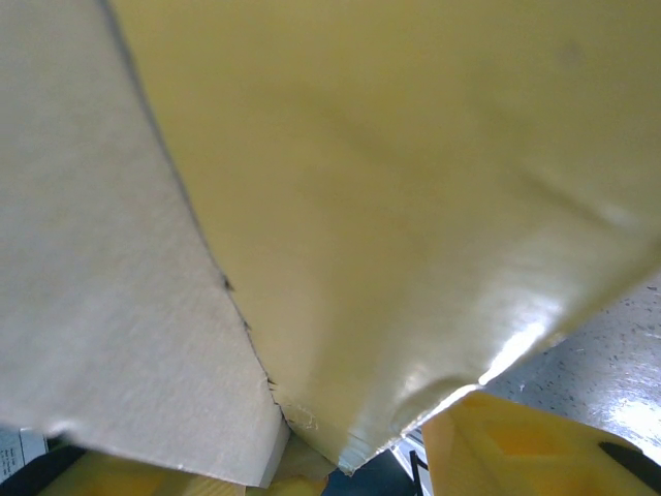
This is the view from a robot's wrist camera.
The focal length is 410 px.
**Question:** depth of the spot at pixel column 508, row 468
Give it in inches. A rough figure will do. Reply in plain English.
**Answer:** The depth of the spot at pixel column 508, row 468 is 2 in.

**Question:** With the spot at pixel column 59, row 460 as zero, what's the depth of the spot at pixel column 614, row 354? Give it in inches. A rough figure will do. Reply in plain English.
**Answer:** The additional distance from the camera to the spot at pixel column 614, row 354, beyond the spot at pixel column 59, row 460, is 5 in.

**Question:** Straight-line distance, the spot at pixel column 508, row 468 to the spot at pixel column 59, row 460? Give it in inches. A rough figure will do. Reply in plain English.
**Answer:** A straight line from the spot at pixel column 508, row 468 to the spot at pixel column 59, row 460 would be 3 in long.

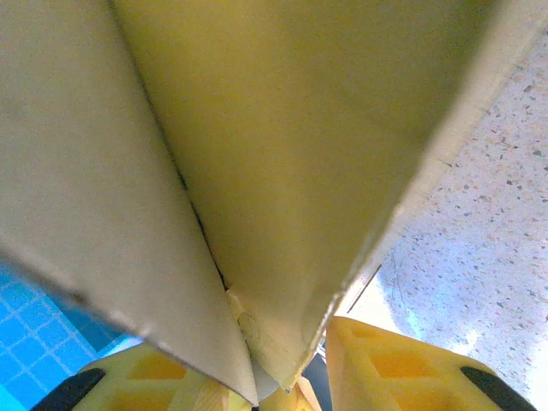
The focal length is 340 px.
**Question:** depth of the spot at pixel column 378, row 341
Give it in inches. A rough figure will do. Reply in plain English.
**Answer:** The depth of the spot at pixel column 378, row 341 is 3 in.

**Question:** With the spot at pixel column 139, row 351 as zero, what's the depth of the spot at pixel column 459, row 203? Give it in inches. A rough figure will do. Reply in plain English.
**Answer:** The additional distance from the camera to the spot at pixel column 459, row 203, beyond the spot at pixel column 139, row 351, is 4 in.

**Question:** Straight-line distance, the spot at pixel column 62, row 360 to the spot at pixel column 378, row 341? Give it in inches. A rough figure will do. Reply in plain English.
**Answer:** A straight line from the spot at pixel column 62, row 360 to the spot at pixel column 378, row 341 would be 23 in long.

